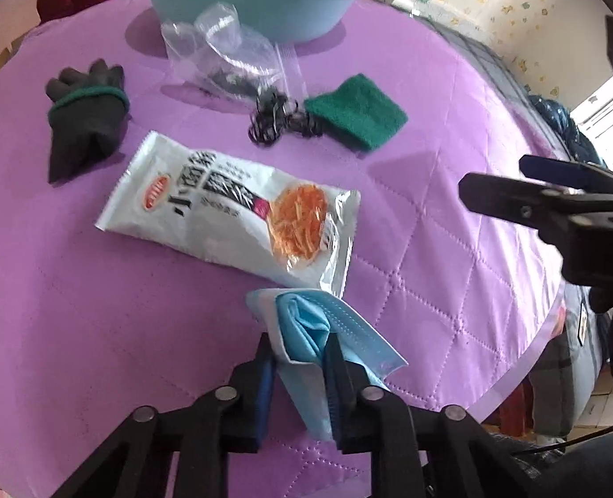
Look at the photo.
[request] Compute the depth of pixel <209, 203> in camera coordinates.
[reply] 0.130 metres
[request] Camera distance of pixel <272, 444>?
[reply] 0.116 metres
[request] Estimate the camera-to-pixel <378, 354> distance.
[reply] 0.127 metres
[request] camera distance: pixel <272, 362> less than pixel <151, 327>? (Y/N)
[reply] Y
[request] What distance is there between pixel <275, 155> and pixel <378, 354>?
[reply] 0.137 metres
